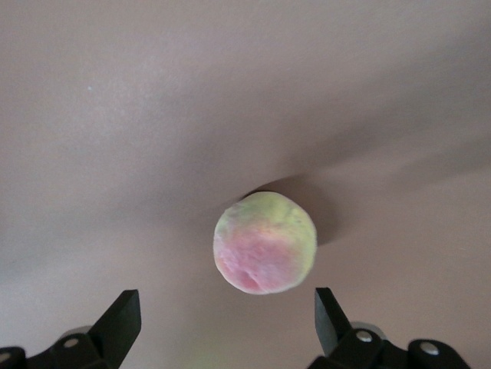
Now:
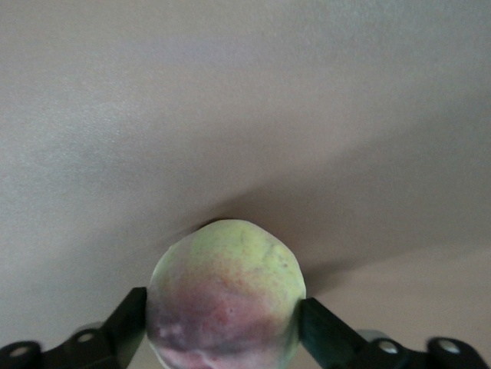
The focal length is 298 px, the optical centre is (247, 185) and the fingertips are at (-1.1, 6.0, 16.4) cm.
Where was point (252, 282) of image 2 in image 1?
[276, 231]
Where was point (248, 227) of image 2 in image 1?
[275, 197]
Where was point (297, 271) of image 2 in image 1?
[307, 225]
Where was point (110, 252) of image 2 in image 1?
[183, 212]
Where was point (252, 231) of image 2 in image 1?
[278, 200]
